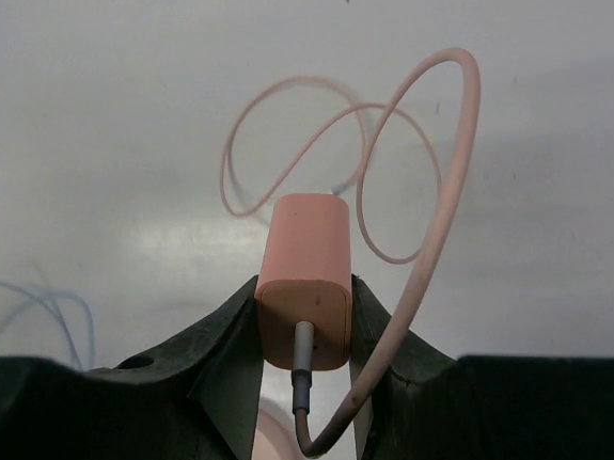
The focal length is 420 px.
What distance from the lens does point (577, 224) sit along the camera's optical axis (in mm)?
298

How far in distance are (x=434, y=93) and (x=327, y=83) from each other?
86 millimetres

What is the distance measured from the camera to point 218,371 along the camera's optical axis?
69 mm

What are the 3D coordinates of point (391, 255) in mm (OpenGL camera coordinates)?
(65, -20, -322)

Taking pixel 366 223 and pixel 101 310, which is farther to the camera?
pixel 101 310

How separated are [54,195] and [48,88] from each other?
104mm

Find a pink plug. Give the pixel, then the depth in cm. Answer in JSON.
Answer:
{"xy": [304, 280], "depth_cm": 10.9}

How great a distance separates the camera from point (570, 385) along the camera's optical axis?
0.032 metres

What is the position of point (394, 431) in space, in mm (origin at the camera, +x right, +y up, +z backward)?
(6, -15, -30)

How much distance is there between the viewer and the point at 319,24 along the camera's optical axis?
0.353m

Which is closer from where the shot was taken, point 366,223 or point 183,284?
point 366,223

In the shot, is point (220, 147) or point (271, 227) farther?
point (220, 147)

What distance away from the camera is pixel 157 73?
14.88 inches

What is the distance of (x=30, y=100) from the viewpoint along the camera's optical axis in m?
0.401

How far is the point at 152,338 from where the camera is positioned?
0.353 meters

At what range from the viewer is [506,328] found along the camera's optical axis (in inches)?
11.82

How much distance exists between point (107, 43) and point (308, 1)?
18.9 centimetres

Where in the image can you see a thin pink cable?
[442, 194]

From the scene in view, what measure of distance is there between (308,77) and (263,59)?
1.71 inches
